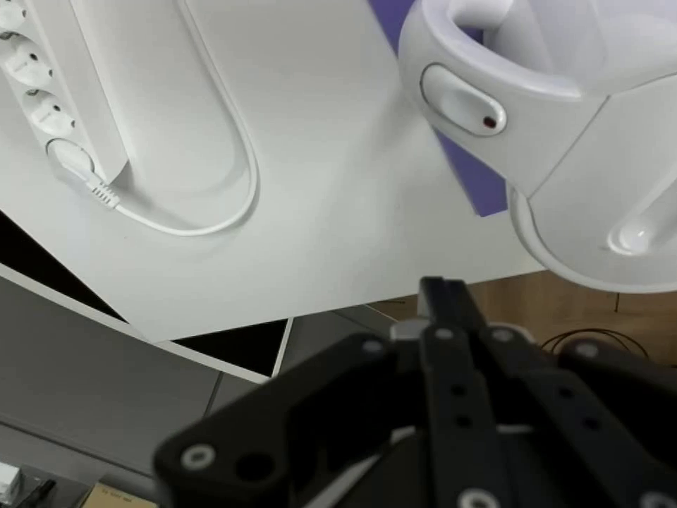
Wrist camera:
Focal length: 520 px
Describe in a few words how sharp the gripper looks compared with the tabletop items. blurrier, out of focus
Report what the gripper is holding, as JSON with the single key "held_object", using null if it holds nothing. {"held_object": null}
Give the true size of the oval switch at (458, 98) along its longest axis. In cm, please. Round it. 4 cm
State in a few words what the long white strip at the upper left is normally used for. powering several electrical devices
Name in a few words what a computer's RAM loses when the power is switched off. its stored data
